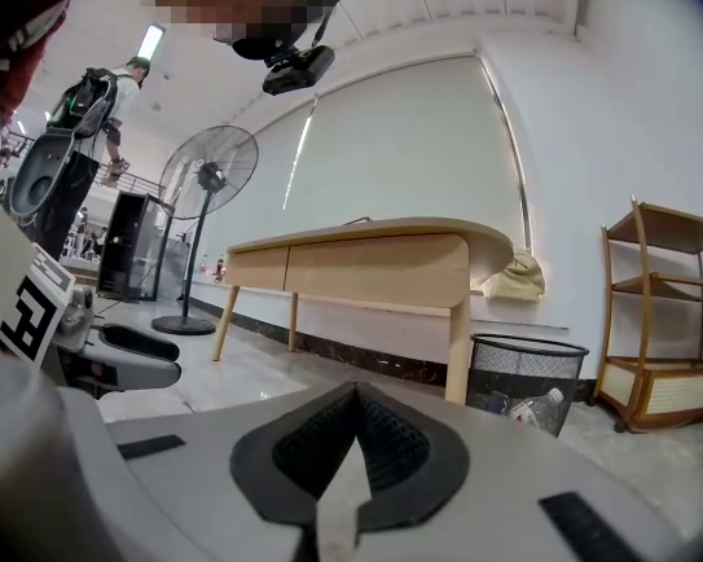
Prompt: Is point (403, 105) in front of point (286, 386), as seen from the camera? (Y/N)
Response: N.

Prompt: Is point (510, 214) in front of point (518, 281), as seen from the camera? (Y/N)
Response: N.

Prompt: Is point (323, 311) in front of point (205, 311), as seen from the camera? (Y/N)
Response: Y.

Prompt: how far away is point (395, 211) from the camera in this shot
Tell me briefly.
Response: Looking through the camera, point (395, 211) is about 1140 mm away.

Prompt: What's the as-the-crow-flies distance from point (205, 311) to point (518, 281)? Tell me briefly.
Response: The vector from point (205, 311) to point (518, 281) has a length of 2473 mm.

Prompt: I want to know how far point (323, 311) is from point (286, 386). Tell me briefly.
Response: Between point (323, 311) and point (286, 386), the distance is 477 mm.

